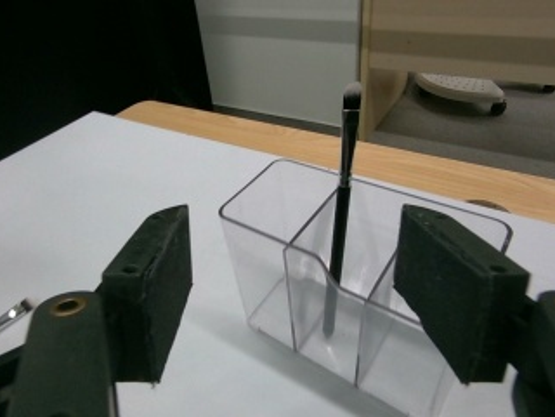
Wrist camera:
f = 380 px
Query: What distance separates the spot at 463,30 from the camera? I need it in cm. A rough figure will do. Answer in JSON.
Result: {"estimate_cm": 116}
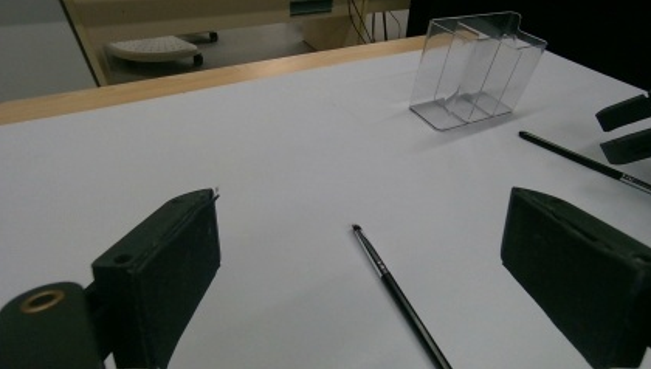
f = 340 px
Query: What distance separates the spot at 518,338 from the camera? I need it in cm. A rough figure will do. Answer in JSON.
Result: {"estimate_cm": 20}
